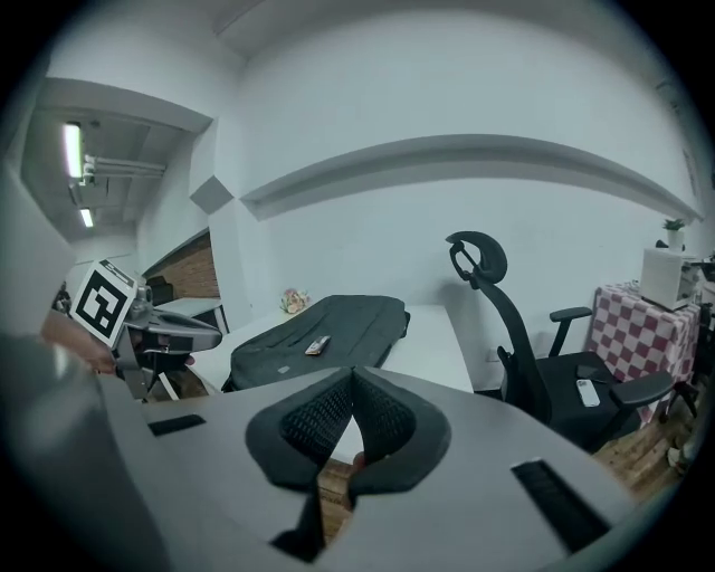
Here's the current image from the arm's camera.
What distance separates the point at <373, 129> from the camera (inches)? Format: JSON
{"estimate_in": 23.6}
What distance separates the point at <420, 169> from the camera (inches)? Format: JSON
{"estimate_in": 28.2}
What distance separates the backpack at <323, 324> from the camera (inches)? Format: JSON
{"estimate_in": 18.8}
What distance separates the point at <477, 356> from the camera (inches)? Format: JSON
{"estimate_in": 32.3}
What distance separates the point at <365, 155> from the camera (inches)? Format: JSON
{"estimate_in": 27.7}
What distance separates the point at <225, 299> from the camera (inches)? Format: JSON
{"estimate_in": 43.6}
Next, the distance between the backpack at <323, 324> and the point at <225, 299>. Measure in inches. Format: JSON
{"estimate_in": 43.8}
